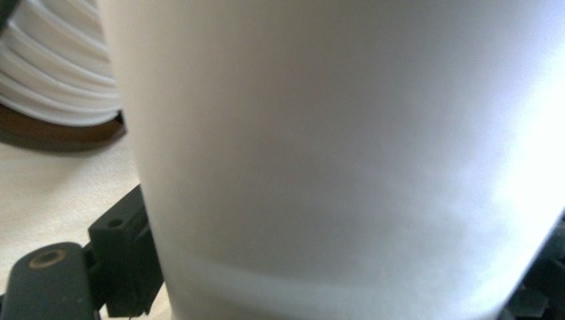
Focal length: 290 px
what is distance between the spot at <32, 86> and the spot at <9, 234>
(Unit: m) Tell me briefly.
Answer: Roughly 0.063 m in a straight line.
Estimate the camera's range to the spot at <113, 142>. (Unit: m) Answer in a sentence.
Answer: The depth is 0.174 m.
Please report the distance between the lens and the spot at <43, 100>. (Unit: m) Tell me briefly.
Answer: Estimated at 0.127 m.
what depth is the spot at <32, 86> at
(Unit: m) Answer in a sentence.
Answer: The spot at <32, 86> sits about 0.121 m away.
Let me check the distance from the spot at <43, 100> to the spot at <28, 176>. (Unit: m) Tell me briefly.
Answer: roughly 0.037 m
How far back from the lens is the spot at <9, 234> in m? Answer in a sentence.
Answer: That's 0.121 m.
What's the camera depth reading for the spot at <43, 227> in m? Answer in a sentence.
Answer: The spot at <43, 227> sits about 0.131 m away.
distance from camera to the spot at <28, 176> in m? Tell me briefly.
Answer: About 0.134 m from the camera.
